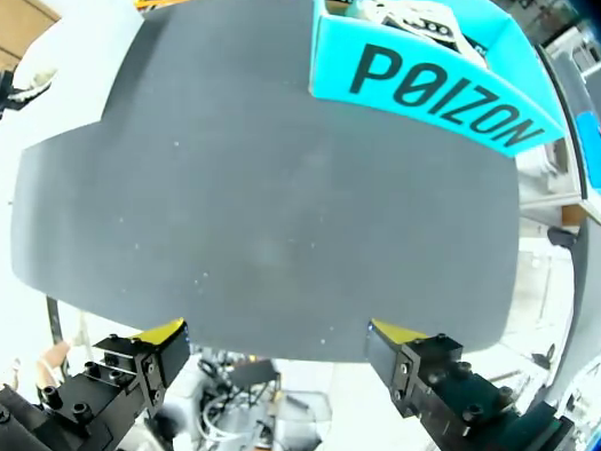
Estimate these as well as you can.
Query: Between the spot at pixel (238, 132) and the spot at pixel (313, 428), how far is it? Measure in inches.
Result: 39 inches.
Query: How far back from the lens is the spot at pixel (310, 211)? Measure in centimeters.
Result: 31 centimeters.
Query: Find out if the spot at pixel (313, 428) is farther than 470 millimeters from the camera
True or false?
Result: True.
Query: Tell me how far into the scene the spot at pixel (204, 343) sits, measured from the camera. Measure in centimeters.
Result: 29 centimeters.
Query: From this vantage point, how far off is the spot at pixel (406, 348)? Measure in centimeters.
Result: 7 centimeters.
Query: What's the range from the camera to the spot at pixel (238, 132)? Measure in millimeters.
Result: 310 millimeters.
